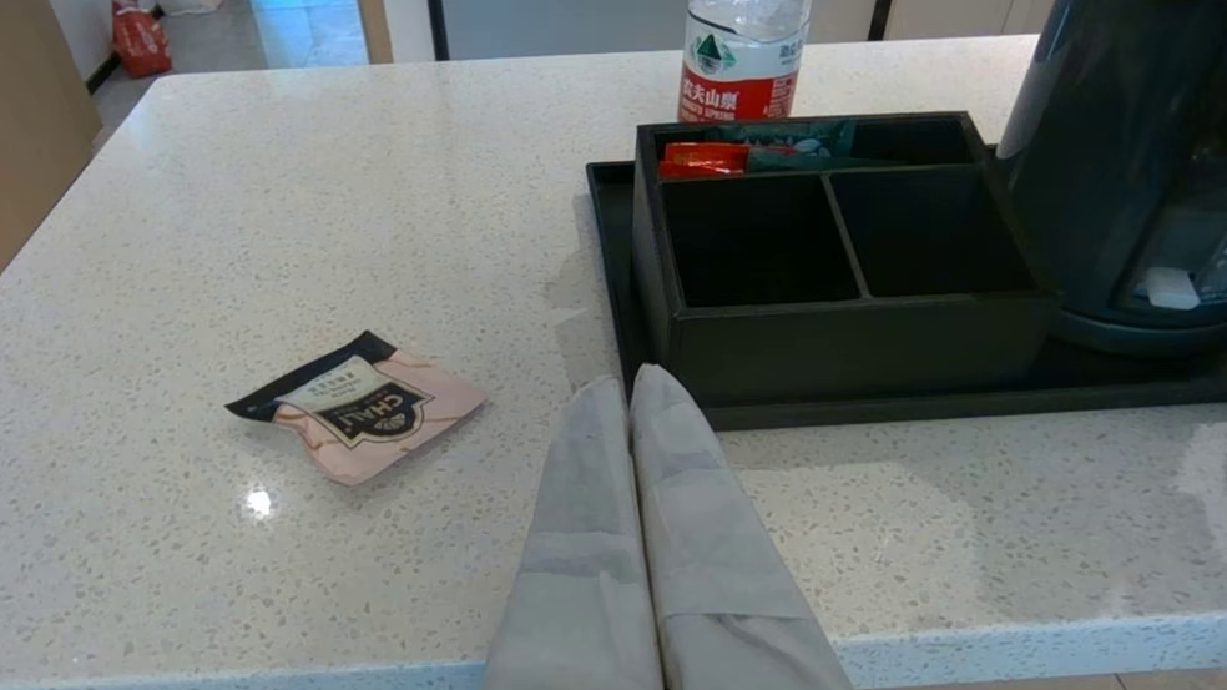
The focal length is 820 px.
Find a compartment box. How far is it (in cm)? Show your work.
Pixel: (842, 283)
Endpoints: (841, 170), (850, 396)
Size in the image = √((850 − 841)² + (396 − 170)²) = 226 px
Real size ≈ 10.7 cm
Depth = focal length × real size ÷ size in the image = 820 × 10.7 ÷ 226 = 38.8 cm
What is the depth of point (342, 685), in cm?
30.2
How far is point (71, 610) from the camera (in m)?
0.319
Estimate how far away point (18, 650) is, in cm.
30.7
